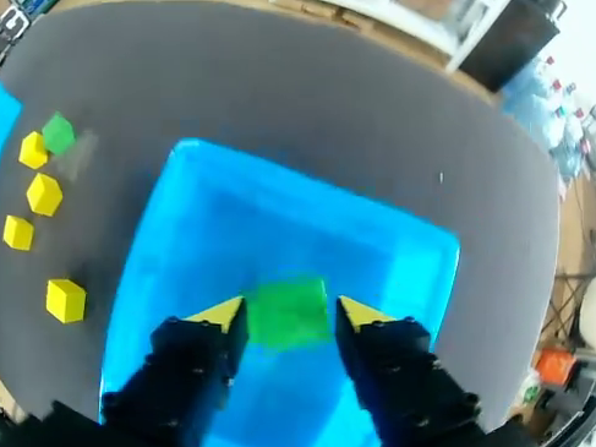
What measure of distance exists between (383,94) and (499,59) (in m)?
1.37

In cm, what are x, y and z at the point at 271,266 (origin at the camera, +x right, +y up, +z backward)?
(-1.9, -3.1, -18.5)

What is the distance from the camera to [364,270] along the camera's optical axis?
186mm

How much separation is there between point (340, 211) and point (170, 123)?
0.585 ft

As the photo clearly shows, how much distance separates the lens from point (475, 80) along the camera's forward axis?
3.468ft

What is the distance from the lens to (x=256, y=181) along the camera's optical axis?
0.13 metres

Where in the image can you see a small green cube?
(289, 311)

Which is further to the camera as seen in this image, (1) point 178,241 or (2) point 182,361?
(1) point 178,241

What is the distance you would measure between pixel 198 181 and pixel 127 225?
0.298 ft

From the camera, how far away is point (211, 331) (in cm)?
8.5

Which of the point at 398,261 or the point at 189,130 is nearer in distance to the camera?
the point at 398,261

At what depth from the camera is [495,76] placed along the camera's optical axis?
0.95m

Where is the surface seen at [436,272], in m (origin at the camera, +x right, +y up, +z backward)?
(0.079, -0.029, -0.132)

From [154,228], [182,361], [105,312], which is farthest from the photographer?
[105,312]

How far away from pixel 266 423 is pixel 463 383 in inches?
7.42

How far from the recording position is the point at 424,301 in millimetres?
134

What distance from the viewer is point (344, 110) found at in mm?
210

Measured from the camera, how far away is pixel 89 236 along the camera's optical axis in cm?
18.6
